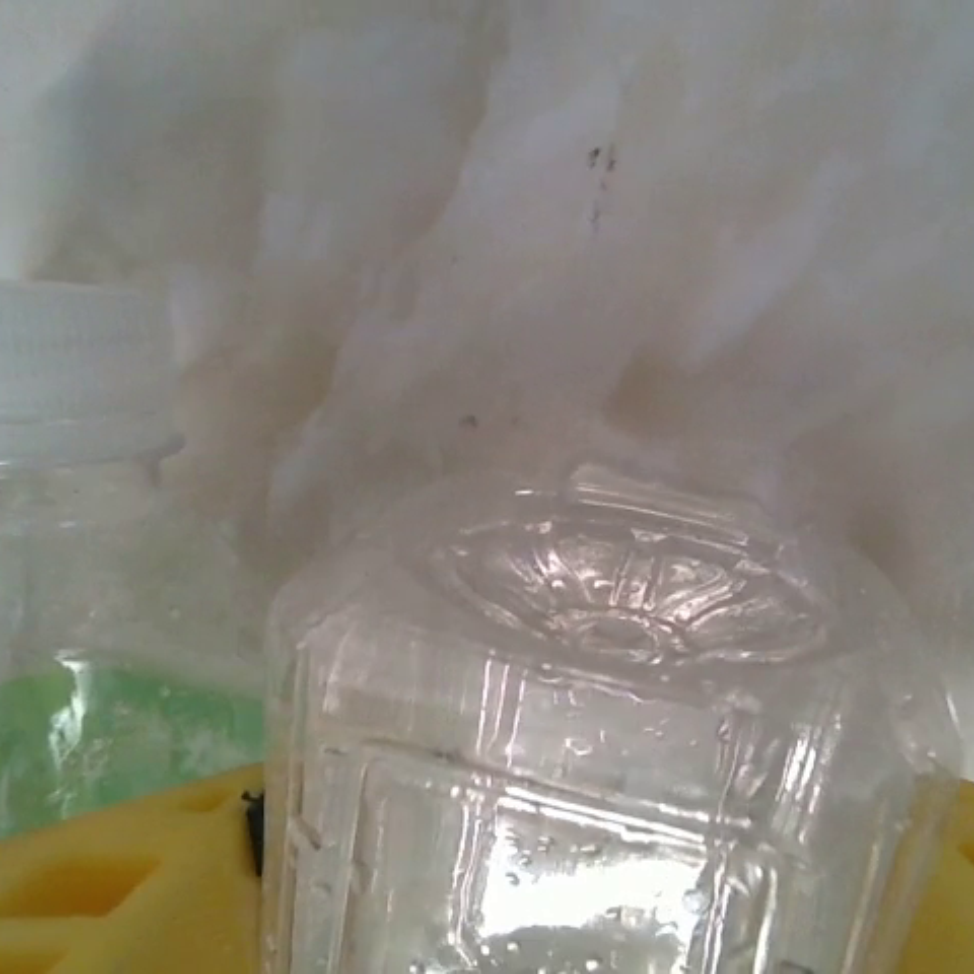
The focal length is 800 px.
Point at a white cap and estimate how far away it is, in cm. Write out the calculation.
Position in the image: (55, 350)
Edges: (41, 285), (41, 463)
Size in pixels = 463 − 285 = 178 px
True size ≈ 2.9 cm
Distance = focal length × true size / size in pixels = 800 × 2.9 / 178 = 13.0 cm
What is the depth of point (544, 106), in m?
0.102
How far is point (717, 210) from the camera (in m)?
0.100
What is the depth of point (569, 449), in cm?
11.1
